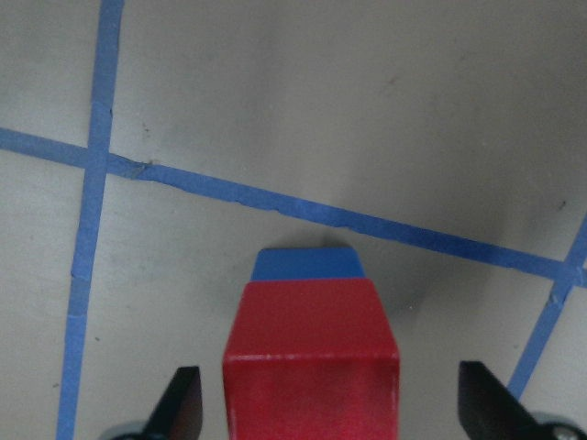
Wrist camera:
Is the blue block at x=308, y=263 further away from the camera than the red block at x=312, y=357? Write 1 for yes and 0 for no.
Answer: 1
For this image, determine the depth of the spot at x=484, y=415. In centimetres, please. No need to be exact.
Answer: 13 centimetres
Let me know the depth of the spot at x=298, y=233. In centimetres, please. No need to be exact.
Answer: 21 centimetres
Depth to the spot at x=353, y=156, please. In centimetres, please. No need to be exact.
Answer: 20 centimetres
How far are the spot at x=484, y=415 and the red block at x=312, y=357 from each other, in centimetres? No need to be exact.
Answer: 5 centimetres
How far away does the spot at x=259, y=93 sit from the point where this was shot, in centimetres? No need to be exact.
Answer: 19 centimetres
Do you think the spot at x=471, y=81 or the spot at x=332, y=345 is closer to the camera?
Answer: the spot at x=332, y=345
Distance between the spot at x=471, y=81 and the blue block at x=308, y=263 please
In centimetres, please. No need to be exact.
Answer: 11 centimetres
